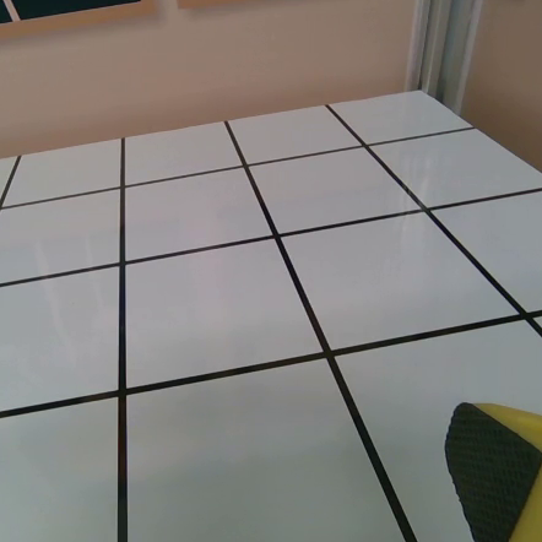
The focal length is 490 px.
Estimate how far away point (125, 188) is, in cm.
38.8
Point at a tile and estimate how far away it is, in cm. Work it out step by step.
Location: (253, 456)
Endpoints: (128, 455), (363, 451)
Apparent span = sqrt((363 - 128)^2 + (455 - 451)^2) = 235 px
Physical span: about 9.7 cm
Depth = focal length * physical span / apparent span = 490 * 9.7 / 235 = 20.2 cm
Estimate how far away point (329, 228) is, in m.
0.314
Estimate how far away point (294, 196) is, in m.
0.349
